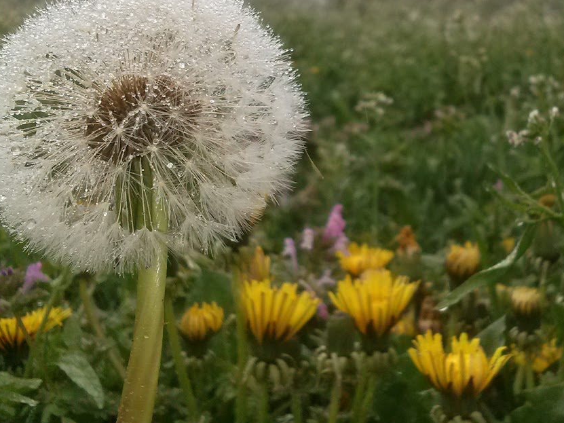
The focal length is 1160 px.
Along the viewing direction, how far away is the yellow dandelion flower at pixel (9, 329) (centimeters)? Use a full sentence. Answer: The camera sees the yellow dandelion flower at pixel (9, 329) at a depth of 39 centimeters.
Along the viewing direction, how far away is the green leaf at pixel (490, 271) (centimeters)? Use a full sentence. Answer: The camera sees the green leaf at pixel (490, 271) at a depth of 32 centimeters.
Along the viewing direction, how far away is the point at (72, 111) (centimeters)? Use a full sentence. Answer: The camera sees the point at (72, 111) at a depth of 31 centimeters.
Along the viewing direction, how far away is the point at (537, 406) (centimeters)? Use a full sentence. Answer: The camera sees the point at (537, 406) at a depth of 37 centimeters.
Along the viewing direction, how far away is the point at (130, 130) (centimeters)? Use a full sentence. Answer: The camera sees the point at (130, 130) at a depth of 31 centimeters.
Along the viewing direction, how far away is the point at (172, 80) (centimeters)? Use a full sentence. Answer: The camera sees the point at (172, 80) at a depth of 31 centimeters.
